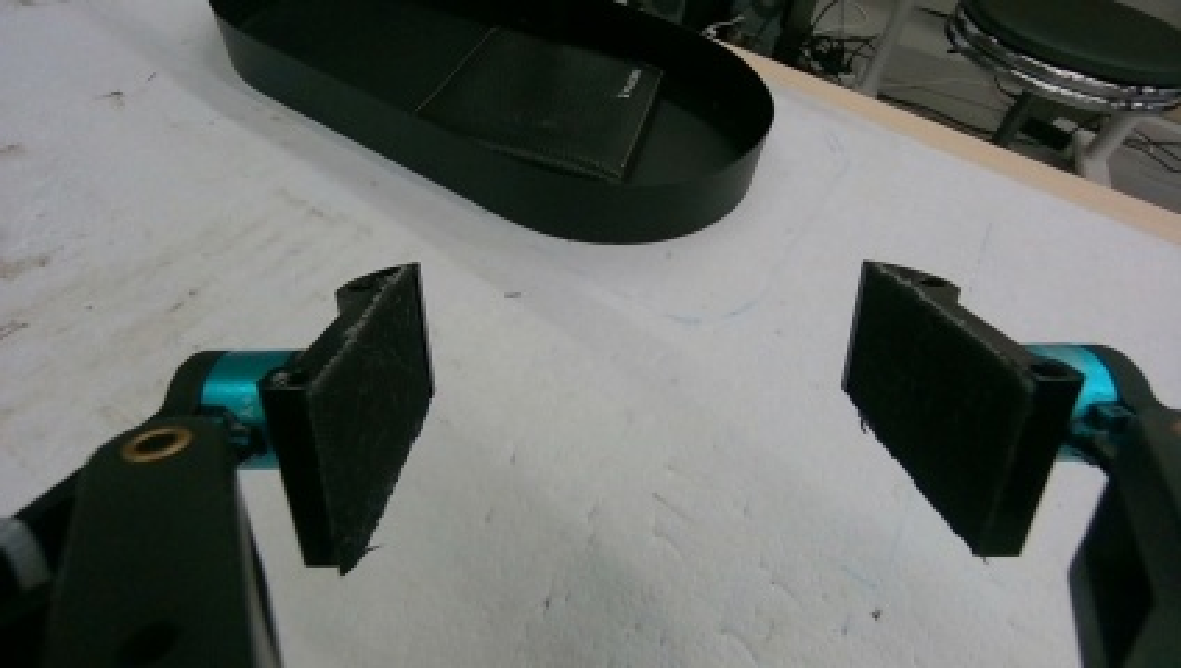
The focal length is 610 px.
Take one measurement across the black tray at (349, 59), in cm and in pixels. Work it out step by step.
Physical span ≈ 20.5 cm
Edge pixels: (321, 121), (770, 121)
Span in the image = 770 - 321 = 449 px
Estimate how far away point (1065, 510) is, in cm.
18.6
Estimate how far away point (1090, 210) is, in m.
0.298
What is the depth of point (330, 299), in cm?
21.1
